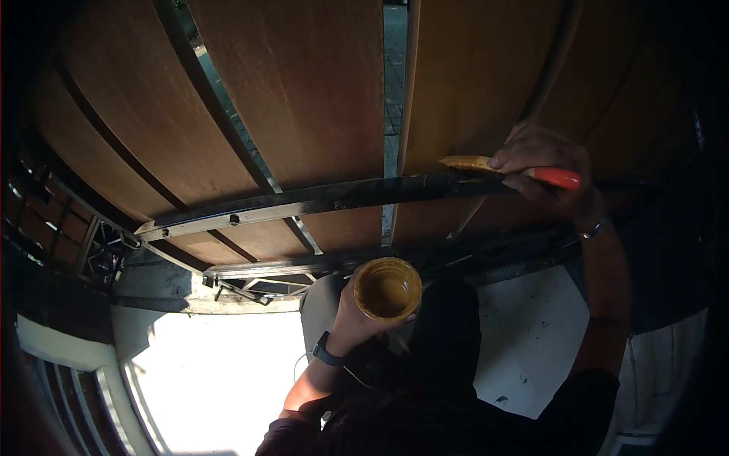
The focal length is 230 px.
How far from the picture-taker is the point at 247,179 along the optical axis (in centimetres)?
26.7

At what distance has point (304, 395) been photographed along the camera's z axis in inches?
13.20

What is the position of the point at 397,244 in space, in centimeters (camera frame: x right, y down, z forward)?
(8.4, 2.4, 52.6)

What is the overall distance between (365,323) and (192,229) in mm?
313

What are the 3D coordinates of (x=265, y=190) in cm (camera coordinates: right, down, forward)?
(-13.5, -6.2, 30.8)

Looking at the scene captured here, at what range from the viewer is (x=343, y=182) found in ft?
0.990

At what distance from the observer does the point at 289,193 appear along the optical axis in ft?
0.981

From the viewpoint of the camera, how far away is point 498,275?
877mm

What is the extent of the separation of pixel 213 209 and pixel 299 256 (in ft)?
0.909

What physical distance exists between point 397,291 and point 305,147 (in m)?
0.245

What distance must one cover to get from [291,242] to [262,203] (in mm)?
162

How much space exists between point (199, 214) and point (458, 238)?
54.3 centimetres

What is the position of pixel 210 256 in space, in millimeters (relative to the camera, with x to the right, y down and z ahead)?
(-361, 54, 476)

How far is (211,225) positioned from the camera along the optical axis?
1.026ft

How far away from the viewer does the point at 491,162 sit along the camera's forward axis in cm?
17.5

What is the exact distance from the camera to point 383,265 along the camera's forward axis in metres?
0.329

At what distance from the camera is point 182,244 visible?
400 mm
